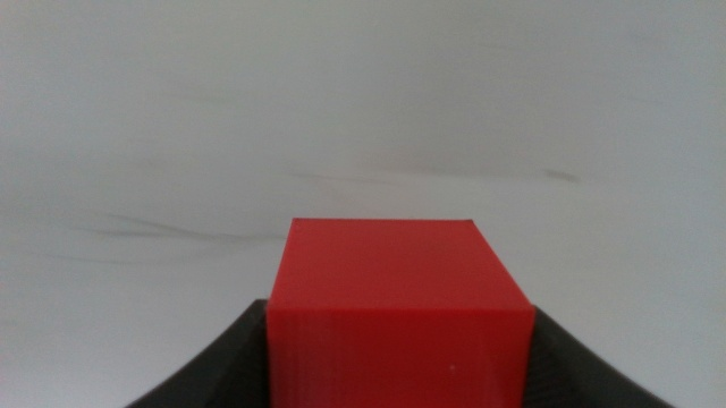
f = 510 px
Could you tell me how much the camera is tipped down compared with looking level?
74 degrees
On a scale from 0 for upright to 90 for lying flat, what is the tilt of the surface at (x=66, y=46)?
90 degrees
